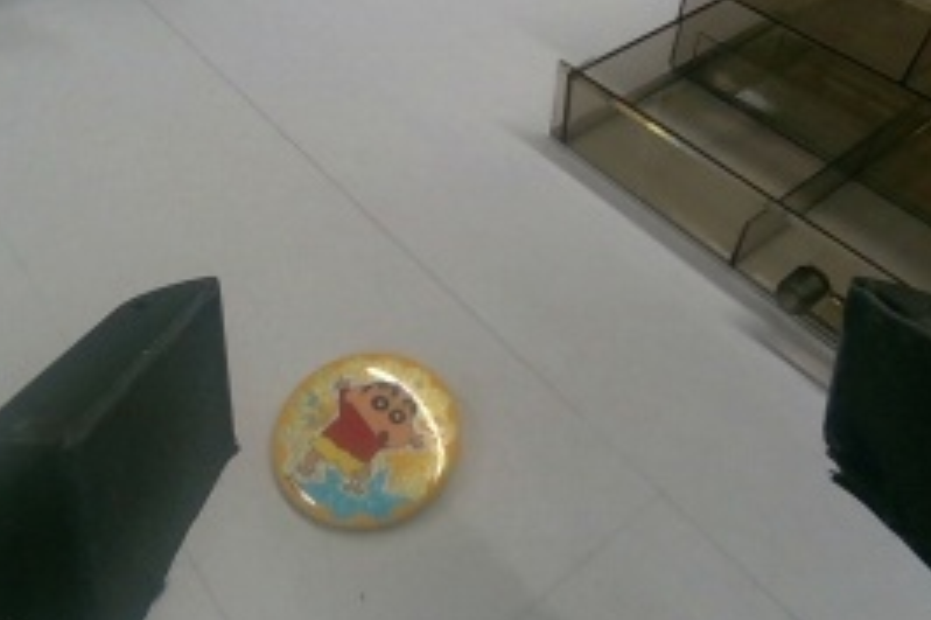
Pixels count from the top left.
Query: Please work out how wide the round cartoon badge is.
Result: approx. 42 millimeters
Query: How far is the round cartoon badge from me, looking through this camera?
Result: approx. 176 millimeters
